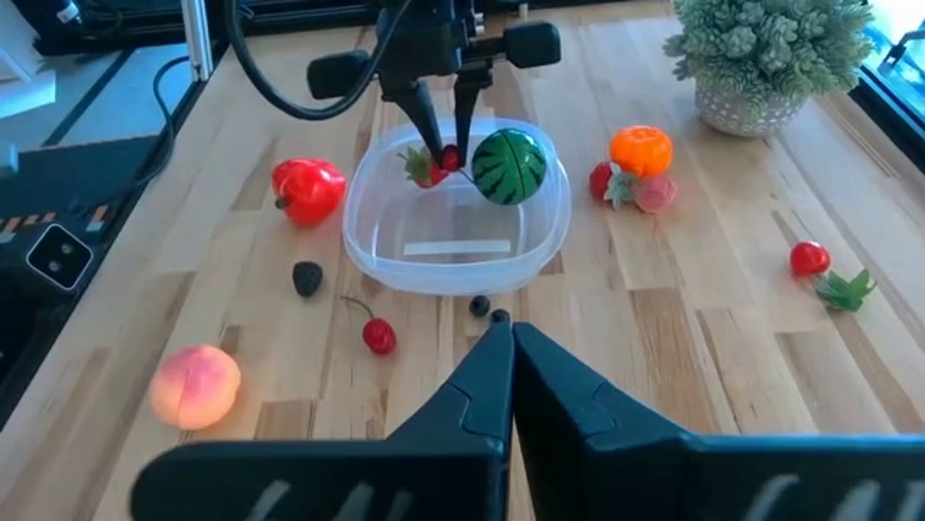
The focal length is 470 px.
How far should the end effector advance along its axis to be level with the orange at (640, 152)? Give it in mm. About 312 millimetres.
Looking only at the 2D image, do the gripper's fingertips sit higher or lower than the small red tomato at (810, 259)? Lower.
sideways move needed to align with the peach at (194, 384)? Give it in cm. 18.6 centimetres to the left.
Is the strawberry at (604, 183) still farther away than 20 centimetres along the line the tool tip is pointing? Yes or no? Yes.
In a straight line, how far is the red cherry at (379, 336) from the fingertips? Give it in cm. About 23.8 centimetres.
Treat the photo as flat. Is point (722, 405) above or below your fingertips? Below.
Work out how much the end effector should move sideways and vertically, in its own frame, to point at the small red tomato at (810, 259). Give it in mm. 239 millimetres to the right and 63 millimetres down.
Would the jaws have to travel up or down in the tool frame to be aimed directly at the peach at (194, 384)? Down.
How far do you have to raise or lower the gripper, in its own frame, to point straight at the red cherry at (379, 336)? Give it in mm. 110 millimetres down.
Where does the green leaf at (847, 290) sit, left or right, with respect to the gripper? Right.
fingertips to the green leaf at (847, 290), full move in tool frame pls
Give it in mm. 259 millimetres to the right, 80 millimetres down and 210 millimetres forward.
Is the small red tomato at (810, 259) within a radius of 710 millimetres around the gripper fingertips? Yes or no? Yes.
